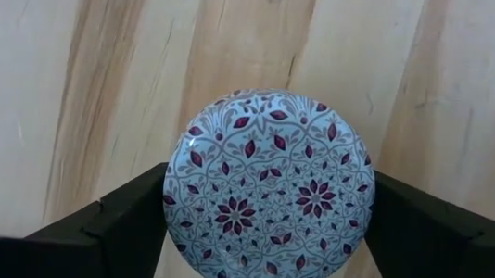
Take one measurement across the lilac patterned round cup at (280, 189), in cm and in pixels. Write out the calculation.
True size ≈ 5.9 cm
Endpoints: (164, 189), (374, 189)
Size in pixels = 374 - 164 = 210 px
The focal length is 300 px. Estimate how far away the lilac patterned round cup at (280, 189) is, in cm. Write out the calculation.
Distance from the camera = focal length · true size / size in pixels = 300 · 5.9 / 210 = 8.4 cm
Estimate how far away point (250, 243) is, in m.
0.09
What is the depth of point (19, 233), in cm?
11.9
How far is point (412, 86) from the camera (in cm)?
12.5
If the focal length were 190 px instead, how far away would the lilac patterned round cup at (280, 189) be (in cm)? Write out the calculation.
Distance from the camera = focal length · true size / size in pixels = 190 · 5.9 / 210 = 5.3 cm
